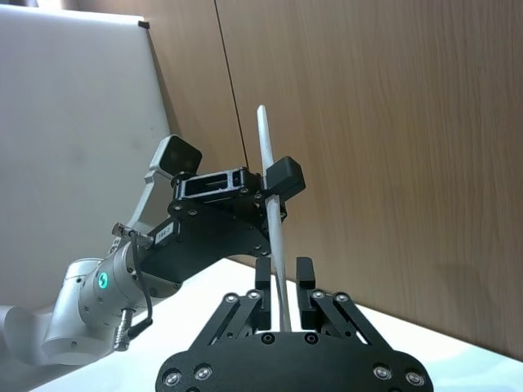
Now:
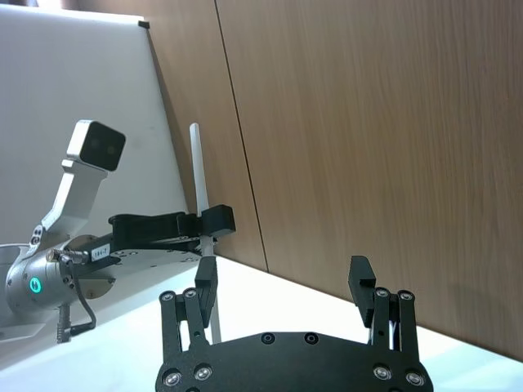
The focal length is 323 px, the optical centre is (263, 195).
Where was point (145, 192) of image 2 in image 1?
hidden
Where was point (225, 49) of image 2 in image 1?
[224, 49]
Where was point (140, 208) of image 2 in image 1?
hidden
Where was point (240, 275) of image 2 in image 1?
[240, 275]
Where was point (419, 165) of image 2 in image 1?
[419, 164]
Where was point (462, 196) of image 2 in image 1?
[461, 194]
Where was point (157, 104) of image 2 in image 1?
[157, 104]
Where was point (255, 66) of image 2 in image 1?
[254, 66]
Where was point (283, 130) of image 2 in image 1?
[283, 129]
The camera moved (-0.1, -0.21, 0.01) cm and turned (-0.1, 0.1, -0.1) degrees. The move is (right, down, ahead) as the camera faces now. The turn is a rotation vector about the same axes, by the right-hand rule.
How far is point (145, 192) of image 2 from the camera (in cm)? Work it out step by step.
In image 1: hidden, so can't triangulate
Depth ≈ 88.9 cm
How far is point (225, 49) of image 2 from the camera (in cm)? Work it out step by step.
In image 1: (224, 49)
Lens distortion: small
With the camera's turn undone = (224, 49) rotated by (0.1, -0.1, 0.1) degrees = (224, 48)
Parallax in x = 224 - 225 = -1 px, too small to triangulate
Depth ≈ 63.1 cm
